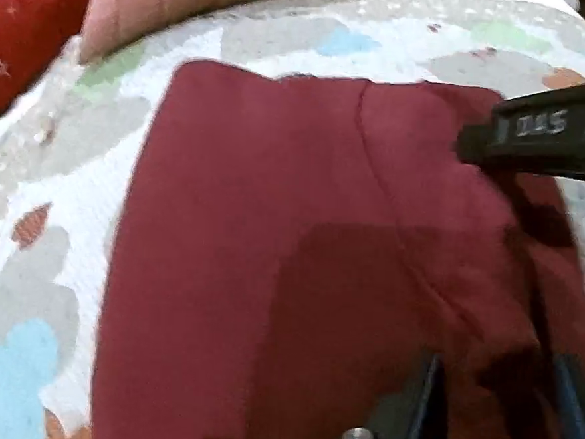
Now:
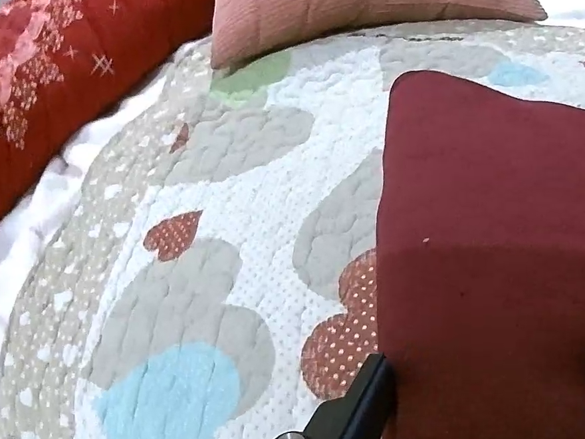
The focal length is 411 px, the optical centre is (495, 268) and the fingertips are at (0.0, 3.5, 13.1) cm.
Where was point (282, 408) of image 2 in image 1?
[79, 371]
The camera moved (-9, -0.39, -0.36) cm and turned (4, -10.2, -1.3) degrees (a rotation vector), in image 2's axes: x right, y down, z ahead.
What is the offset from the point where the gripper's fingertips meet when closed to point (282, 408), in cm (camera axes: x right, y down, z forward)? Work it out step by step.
Match in image 1: (79, 371)
Lens distortion: too large to triangulate
Estimated depth ~ 14.9 cm
Right of the camera ~ -9.0 cm
Down from the camera ~ 5.9 cm
From the fingertips = (right, down, depth) - fingertips = (-9.0, 5.9, 14.9) - (0.0, 3.5, 13.1) = (-9.0, 2.4, 1.8) cm
Is that point where the fingertips would close? no
